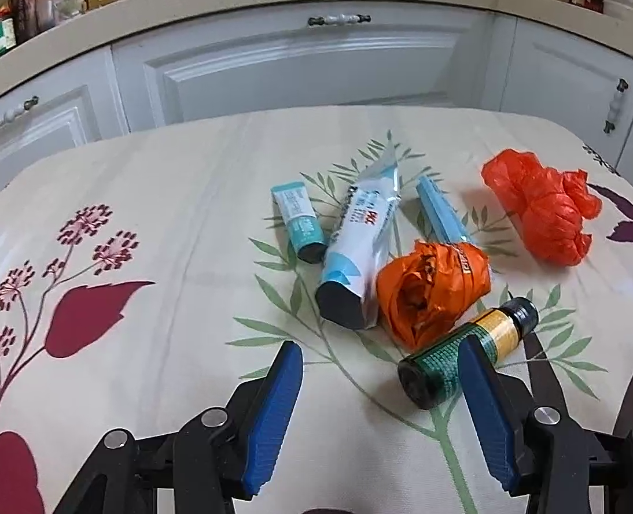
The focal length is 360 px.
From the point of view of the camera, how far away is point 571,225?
0.525ft

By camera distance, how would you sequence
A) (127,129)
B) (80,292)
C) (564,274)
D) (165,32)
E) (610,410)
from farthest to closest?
(127,129), (165,32), (80,292), (564,274), (610,410)

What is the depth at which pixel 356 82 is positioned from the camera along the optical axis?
25.13 inches

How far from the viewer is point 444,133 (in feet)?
1.036

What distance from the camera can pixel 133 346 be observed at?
16.5 centimetres

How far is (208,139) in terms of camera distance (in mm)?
338

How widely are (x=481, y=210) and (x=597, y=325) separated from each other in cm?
11.3

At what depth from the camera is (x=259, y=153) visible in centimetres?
30.1

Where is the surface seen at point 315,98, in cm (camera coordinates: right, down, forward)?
(-1.0, -30.0, 63.0)

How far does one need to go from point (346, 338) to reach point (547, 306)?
4.32 inches

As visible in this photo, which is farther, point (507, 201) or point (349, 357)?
point (507, 201)

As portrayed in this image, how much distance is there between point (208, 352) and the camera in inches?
6.30

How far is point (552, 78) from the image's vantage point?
559 mm

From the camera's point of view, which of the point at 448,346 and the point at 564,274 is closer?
the point at 448,346

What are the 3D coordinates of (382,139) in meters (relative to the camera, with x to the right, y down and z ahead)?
(0.058, -0.107, 0.308)

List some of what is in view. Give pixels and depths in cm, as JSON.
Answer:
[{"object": "red-orange bag", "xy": [538, 207], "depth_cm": 17.1}, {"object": "tabletop", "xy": [154, 230], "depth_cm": 23.4}, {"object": "crumpled orange wrapper", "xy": [432, 285], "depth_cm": 13.6}, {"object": "thin blue packet", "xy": [441, 218], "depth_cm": 20.2}, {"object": "big white tube", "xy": [353, 255], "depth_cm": 15.8}, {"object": "small teal tube", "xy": [299, 221], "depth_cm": 20.6}]

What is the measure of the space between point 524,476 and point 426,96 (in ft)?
2.650

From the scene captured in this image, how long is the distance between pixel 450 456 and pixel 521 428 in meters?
0.063
